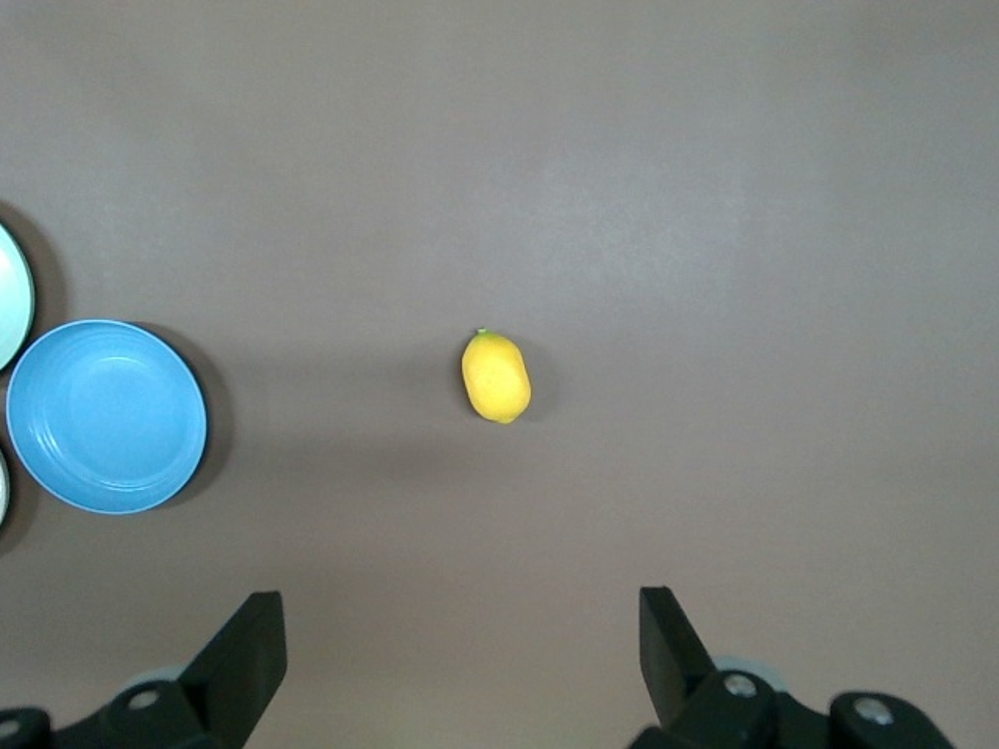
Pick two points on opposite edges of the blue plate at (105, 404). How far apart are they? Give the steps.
Physical span ≈ 19.6 cm
Edge pixels: (106, 320), (106, 512)
Span in the image = 512 − 320 = 192 px
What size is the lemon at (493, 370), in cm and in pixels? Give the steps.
Physical span ≈ 9.3 cm
Edge pixels: (481, 328), (509, 422)
Span in the image = √((509 − 481)² + (422 − 328)²) = 98 px
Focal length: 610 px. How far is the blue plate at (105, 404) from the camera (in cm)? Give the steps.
Depth = focal length × physical span ÷ span in the image = 610 × 19.6 ÷ 192 = 62.3 cm
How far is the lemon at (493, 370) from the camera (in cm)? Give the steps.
Depth = focal length × physical span ÷ span in the image = 610 × 9.3 ÷ 98 = 57.9 cm
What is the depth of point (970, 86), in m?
0.564
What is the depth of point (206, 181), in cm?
58.6
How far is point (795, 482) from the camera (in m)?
0.621
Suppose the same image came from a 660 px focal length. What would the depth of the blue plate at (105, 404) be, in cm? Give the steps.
Depth = focal length × physical span ÷ span in the image = 660 × 19.6 ÷ 192 = 67.4 cm
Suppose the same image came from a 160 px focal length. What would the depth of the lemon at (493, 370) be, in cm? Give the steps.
Depth = focal length × physical span ÷ span in the image = 160 × 9.3 ÷ 98 = 15.2 cm
